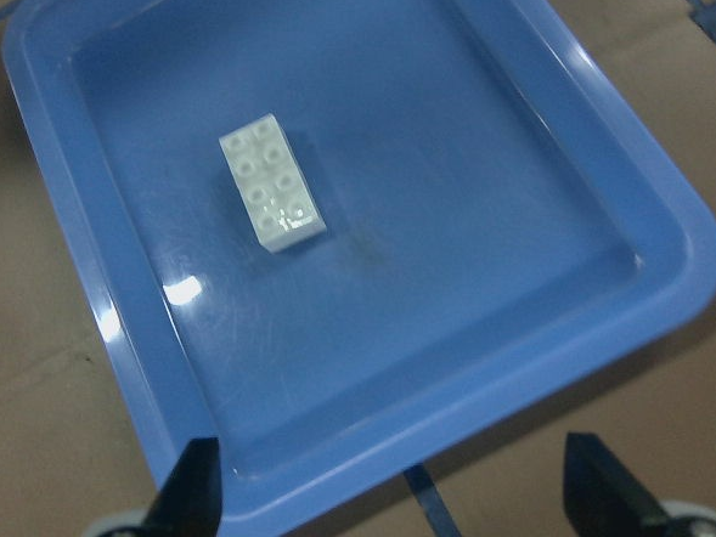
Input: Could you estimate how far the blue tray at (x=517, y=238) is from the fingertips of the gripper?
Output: About 5.8 inches.
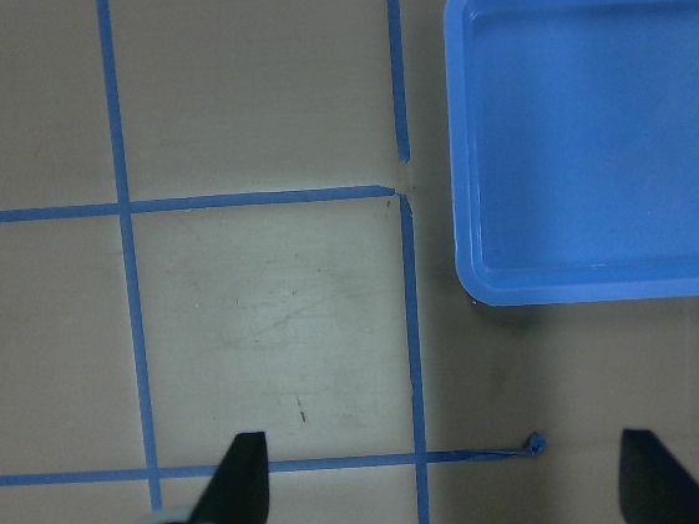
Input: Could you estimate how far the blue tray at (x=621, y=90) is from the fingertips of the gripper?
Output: About 15.9 inches.
